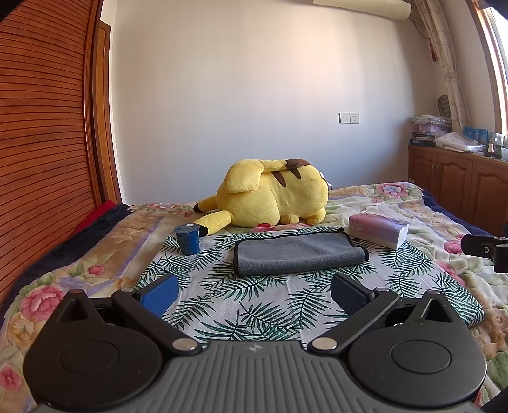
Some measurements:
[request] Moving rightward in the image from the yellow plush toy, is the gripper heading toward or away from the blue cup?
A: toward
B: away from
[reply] B: away from
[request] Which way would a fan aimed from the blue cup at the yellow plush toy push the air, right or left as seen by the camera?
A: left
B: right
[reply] B: right
